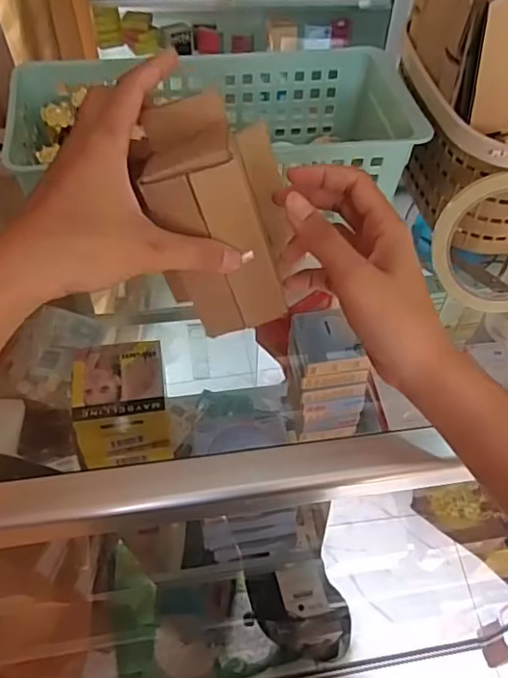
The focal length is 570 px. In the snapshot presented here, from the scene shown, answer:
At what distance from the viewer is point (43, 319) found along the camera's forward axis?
66.9 centimetres

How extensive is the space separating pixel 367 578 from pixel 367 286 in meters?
1.10

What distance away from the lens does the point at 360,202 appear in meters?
0.32

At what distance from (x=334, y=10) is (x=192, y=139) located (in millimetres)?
1646

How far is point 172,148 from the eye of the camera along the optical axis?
330 millimetres

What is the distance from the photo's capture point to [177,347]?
2.764ft

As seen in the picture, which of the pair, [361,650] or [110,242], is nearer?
[110,242]

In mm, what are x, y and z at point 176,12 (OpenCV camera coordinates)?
(-220, -930, 1700)

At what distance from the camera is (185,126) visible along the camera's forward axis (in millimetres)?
330

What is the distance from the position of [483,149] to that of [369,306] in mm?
177

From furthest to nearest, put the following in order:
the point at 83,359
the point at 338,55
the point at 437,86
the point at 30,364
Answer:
the point at 30,364 > the point at 83,359 > the point at 338,55 > the point at 437,86

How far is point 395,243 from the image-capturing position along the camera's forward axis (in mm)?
300

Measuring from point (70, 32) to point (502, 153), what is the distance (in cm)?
108.1

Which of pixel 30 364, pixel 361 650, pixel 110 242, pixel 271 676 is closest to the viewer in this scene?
pixel 110 242

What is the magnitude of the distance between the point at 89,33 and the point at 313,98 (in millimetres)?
1021

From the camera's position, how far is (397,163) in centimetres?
42.6

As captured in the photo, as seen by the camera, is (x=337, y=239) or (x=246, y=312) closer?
(x=337, y=239)

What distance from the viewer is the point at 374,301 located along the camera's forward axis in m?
0.29

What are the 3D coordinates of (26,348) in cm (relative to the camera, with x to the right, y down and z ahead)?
(-25.2, 1.2, 64.0)

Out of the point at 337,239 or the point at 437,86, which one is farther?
the point at 437,86

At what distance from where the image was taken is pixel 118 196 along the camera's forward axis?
0.28 metres

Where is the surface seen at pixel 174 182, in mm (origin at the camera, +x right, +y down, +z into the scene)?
(-40, -79, 298)

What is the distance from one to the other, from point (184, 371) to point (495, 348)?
441mm
